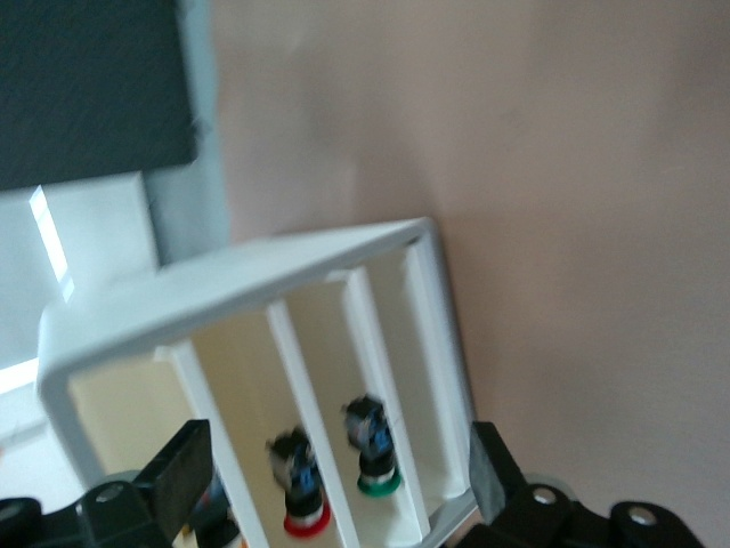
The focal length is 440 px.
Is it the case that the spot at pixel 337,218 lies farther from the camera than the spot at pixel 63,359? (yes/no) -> Yes
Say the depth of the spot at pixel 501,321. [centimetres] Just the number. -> 36.0
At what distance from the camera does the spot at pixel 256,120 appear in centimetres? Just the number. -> 57.1
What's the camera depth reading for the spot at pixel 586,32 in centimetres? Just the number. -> 24.8
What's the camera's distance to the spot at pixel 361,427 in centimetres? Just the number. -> 35.7
